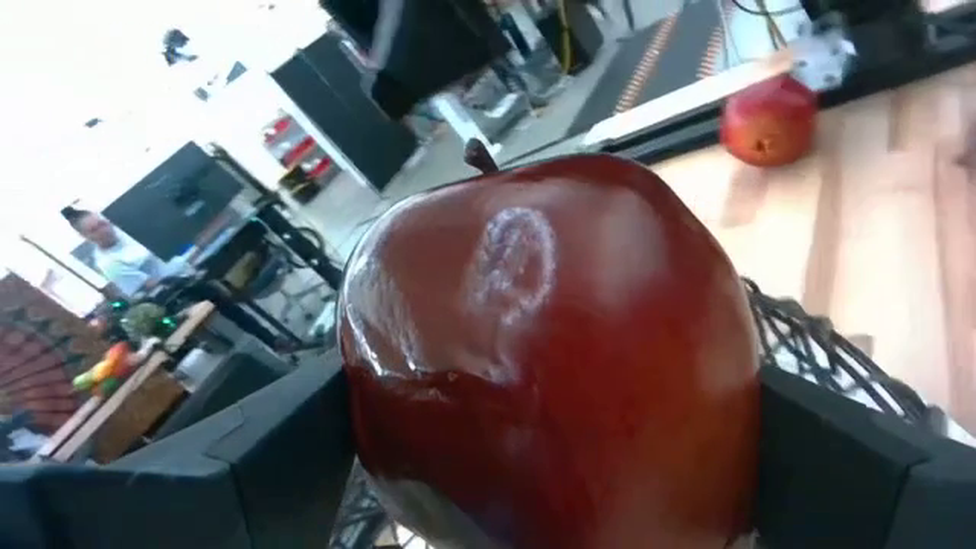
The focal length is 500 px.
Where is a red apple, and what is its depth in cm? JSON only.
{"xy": [546, 321], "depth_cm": 6.7}
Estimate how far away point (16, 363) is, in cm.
252.7
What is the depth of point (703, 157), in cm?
54.6
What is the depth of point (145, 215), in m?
2.764
